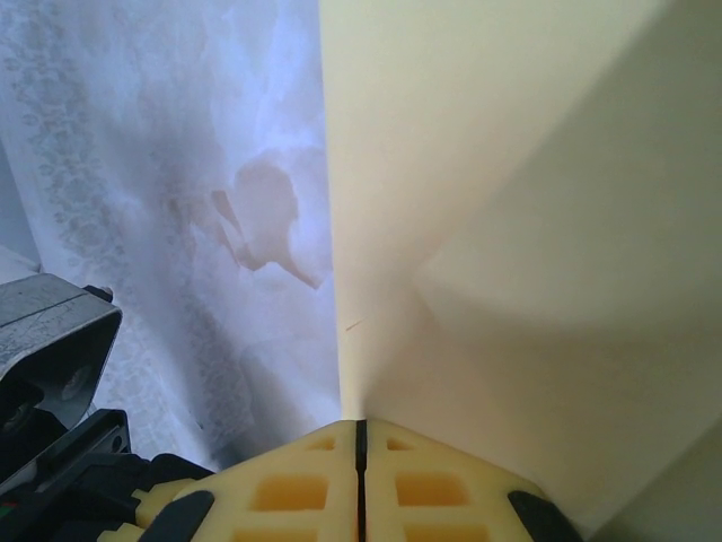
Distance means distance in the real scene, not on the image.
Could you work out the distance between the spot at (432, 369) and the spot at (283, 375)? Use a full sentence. The Euclidean distance from the spot at (432, 369) to the spot at (283, 375) measures 5.6cm.
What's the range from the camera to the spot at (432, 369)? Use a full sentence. Relative to the camera, the spot at (432, 369) sits at a depth of 7.4cm.
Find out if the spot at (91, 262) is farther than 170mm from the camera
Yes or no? Yes
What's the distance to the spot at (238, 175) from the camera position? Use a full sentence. The camera sees the spot at (238, 175) at a depth of 10.5cm.
